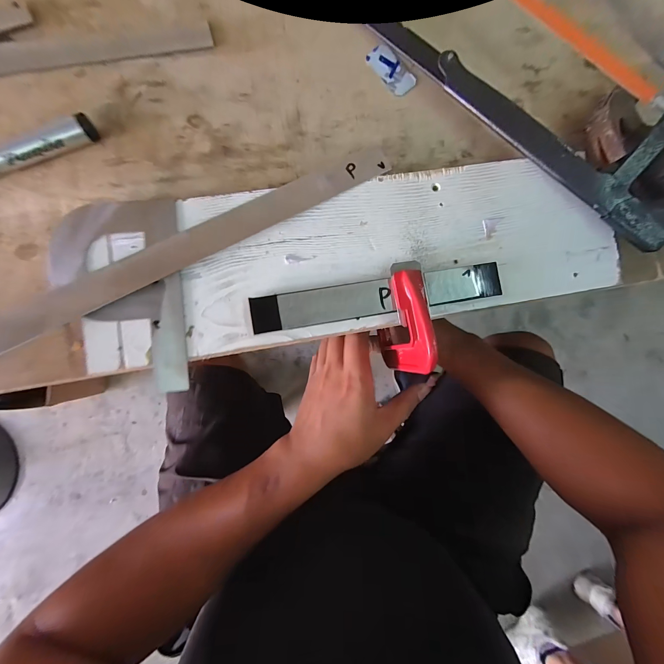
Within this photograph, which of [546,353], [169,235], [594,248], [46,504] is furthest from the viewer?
[46,504]

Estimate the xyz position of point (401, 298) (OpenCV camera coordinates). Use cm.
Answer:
(5.3, -2.5, 22.0)

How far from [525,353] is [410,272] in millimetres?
304

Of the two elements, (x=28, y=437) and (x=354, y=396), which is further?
(x=28, y=437)

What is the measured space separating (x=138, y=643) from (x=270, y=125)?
43.4 centimetres

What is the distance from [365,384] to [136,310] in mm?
191

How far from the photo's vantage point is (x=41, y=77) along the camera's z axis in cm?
23.4

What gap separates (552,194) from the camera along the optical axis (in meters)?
0.242

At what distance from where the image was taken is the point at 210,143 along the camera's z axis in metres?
0.246

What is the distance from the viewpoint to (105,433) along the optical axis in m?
0.949

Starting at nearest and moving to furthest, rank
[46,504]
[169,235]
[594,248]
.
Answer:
1. [169,235]
2. [594,248]
3. [46,504]

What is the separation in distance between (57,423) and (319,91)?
1171mm

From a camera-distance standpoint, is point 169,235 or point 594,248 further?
point 594,248

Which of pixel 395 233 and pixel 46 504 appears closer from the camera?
pixel 395 233

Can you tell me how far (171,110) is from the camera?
24.3cm

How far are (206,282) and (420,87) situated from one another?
25.9cm

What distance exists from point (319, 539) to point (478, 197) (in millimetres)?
376

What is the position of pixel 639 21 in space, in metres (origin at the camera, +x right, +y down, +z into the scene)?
(0.301, -0.303, 0.283)

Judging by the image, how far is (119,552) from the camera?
0.250m

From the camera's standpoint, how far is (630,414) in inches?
37.82

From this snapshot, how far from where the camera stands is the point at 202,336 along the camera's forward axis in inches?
8.62

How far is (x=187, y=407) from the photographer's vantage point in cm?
43.0

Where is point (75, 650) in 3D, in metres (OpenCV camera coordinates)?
(-0.184, 0.228, 0.207)
